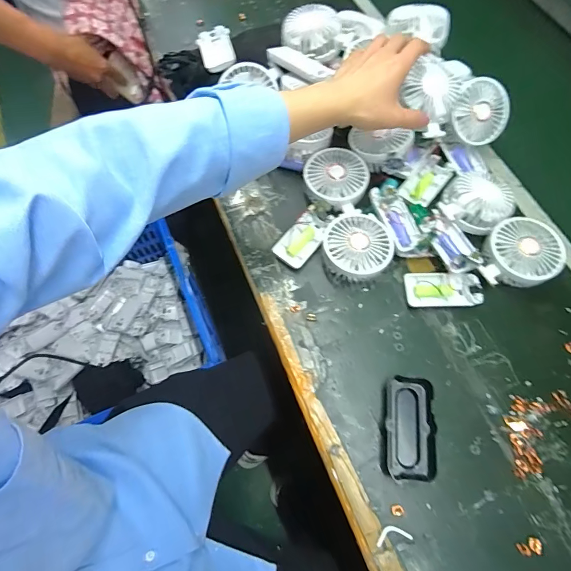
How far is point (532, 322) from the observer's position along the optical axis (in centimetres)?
45.4

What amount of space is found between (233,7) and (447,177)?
1.718ft

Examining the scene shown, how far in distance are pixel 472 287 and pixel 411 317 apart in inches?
3.62

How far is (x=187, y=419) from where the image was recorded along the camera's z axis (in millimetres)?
515

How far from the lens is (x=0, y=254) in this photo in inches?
8.44

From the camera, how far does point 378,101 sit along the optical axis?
391 millimetres

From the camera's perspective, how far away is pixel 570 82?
0.707 meters

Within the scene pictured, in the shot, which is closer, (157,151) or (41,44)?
(157,151)

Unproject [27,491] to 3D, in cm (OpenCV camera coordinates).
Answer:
(-19.3, 15.5, 27.2)

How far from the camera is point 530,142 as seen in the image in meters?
0.784

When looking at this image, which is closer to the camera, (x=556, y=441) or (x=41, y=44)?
(x=556, y=441)

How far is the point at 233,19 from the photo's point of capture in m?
0.676

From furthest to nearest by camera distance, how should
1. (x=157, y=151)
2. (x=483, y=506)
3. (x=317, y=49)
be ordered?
(x=317, y=49) → (x=483, y=506) → (x=157, y=151)

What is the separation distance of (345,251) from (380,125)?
0.149 m

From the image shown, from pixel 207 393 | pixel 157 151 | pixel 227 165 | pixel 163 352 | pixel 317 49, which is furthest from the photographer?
pixel 163 352

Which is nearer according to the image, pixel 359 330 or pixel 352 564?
pixel 359 330

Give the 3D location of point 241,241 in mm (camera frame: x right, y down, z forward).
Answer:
(-61, -61, 504)

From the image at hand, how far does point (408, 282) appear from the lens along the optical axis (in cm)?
46.6

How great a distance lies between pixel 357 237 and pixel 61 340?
79.6 centimetres

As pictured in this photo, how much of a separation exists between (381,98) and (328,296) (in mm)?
235

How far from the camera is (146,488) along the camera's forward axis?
0.454 metres

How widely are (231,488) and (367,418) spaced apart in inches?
30.39

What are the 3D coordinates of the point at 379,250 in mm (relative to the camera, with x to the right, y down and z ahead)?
(116, -43, 449)
